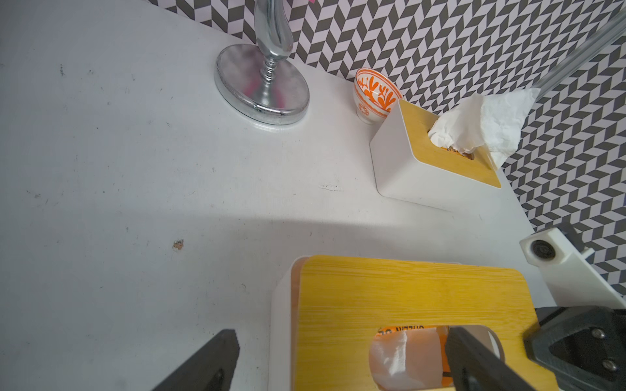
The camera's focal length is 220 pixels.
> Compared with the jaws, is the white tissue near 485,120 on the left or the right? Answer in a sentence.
Relative to the gripper, the white tissue near 485,120 is on the right.
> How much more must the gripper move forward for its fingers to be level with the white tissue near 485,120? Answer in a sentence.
Along the tool axis, the white tissue near 485,120 sits beyond the tool tip by 271 mm.
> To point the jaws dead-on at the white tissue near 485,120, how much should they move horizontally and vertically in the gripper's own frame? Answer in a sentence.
The gripper should go 218 mm to the right and 55 mm up.
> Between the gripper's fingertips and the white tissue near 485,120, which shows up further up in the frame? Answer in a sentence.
In the frame, the white tissue near 485,120 appears further up.
